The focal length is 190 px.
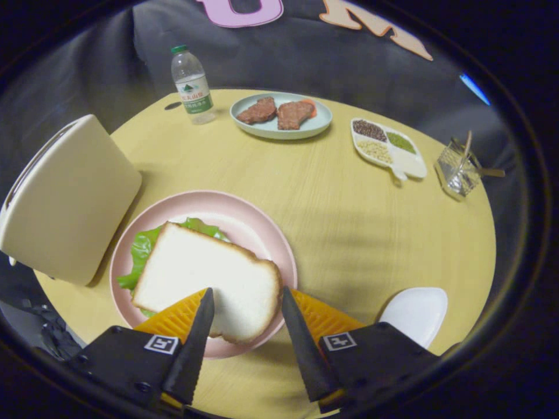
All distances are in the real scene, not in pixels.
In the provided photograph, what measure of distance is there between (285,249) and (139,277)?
0.526ft

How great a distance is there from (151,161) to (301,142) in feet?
0.92

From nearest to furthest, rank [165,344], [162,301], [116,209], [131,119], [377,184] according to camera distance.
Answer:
1. [165,344]
2. [162,301]
3. [116,209]
4. [377,184]
5. [131,119]

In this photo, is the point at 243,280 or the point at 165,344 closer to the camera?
the point at 165,344

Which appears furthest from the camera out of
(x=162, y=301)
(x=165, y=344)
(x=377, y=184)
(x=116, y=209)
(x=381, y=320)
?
(x=377, y=184)

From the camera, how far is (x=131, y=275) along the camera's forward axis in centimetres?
15.3

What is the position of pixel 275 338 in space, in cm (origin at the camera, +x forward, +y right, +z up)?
(15.8, 0.2, -15.5)

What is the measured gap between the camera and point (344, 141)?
0.34 m

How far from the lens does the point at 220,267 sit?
0.538 feet

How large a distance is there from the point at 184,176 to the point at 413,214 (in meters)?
0.37

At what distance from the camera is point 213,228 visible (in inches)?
7.86

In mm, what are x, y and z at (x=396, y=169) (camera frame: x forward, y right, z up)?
(278, 203, 80)

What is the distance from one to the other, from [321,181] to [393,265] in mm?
169

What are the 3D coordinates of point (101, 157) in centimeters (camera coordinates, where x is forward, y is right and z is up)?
(14.9, -21.4, 7.9)

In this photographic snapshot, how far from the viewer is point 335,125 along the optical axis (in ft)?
1.21

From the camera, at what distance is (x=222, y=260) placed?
0.551ft

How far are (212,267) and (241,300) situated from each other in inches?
1.76

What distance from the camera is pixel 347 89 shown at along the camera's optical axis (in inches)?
18.04

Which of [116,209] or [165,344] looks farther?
[116,209]

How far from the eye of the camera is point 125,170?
0.20 metres

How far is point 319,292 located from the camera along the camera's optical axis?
7.47 inches

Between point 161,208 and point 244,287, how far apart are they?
0.15 meters
